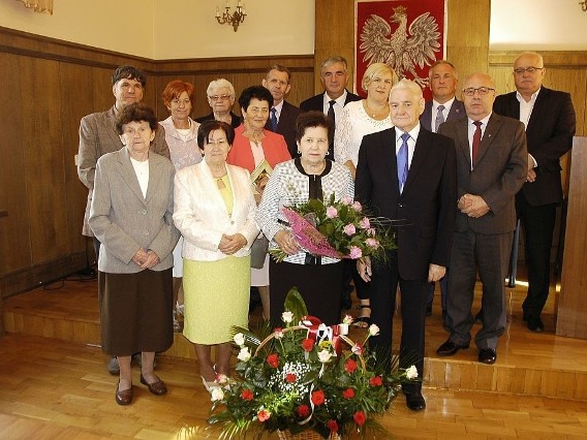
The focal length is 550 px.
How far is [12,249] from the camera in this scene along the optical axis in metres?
4.77

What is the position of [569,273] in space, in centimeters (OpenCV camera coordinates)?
(190, 36, 373)

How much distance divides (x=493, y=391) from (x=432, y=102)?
202 cm

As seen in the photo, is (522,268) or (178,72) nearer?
(522,268)

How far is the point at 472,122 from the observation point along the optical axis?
324cm

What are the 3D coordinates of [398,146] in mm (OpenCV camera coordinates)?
(536, -378, 2800)

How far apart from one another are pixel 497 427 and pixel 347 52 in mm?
4282

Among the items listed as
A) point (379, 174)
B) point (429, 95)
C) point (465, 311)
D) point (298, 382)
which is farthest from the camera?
point (429, 95)

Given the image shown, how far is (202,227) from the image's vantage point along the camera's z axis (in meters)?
2.99

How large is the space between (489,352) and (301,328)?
1.68 metres

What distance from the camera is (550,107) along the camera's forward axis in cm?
369

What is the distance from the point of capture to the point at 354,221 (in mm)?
2432

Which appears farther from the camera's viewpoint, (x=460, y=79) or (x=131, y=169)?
(x=460, y=79)

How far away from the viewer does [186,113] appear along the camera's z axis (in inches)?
147

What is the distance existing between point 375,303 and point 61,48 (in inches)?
157

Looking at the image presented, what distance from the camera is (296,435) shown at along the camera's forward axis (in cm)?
212

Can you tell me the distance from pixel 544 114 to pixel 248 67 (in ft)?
12.3

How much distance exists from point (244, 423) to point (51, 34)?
4.36 m

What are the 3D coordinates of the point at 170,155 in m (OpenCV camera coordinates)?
(-0.81, -0.42, 3.63)

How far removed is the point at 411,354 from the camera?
294 centimetres

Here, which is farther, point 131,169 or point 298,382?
point 131,169

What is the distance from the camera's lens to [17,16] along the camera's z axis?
4.71 m

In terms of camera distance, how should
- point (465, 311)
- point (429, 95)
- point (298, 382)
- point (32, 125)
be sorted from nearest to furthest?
1. point (298, 382)
2. point (465, 311)
3. point (32, 125)
4. point (429, 95)
